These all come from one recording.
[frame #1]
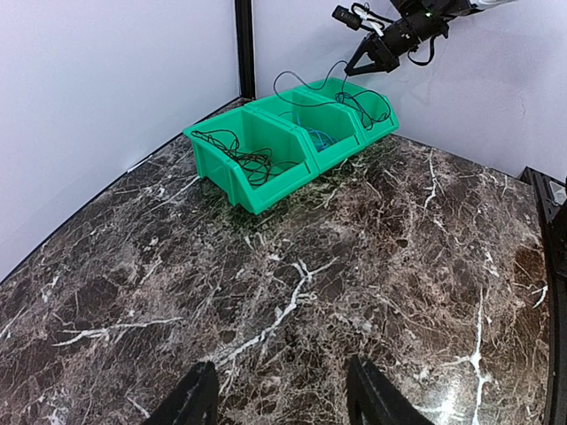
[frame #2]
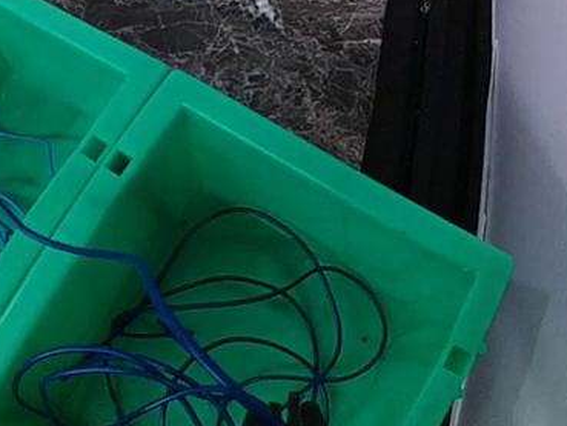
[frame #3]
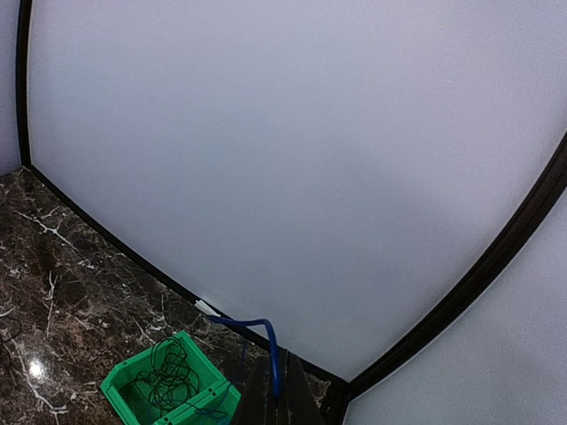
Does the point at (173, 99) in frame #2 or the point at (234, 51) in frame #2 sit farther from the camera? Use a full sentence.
Between the point at (173, 99) in frame #2 and the point at (234, 51) in frame #2, the object deeper in the scene is the point at (234, 51) in frame #2.

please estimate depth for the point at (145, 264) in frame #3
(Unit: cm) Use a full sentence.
Seen from the camera, the point at (145, 264) in frame #3 lies at a depth of 69.2 cm.

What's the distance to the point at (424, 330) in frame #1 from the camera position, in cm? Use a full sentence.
The point at (424, 330) in frame #1 sits 28.6 cm from the camera.

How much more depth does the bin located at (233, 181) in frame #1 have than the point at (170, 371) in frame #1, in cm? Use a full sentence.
Relative to the camera, the bin located at (233, 181) in frame #1 is deeper than the point at (170, 371) in frame #1 by 13.7 cm.

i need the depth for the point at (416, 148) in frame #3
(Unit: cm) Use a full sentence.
Looking through the camera, the point at (416, 148) in frame #3 is about 35.8 cm away.

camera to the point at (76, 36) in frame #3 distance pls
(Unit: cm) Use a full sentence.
Looking through the camera, the point at (76, 36) in frame #3 is about 49.7 cm away.

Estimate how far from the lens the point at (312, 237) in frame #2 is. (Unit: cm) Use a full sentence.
From the lens, the point at (312, 237) in frame #2 is about 19.9 cm away.

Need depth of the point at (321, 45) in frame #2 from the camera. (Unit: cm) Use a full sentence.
The distance between the lens and the point at (321, 45) in frame #2 is 25.1 cm.

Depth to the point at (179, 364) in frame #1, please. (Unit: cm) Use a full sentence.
The estimated depth of the point at (179, 364) in frame #1 from the camera is 26.8 cm.

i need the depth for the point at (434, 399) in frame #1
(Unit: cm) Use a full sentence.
The distance from the camera to the point at (434, 399) in frame #1 is 23.0 cm.

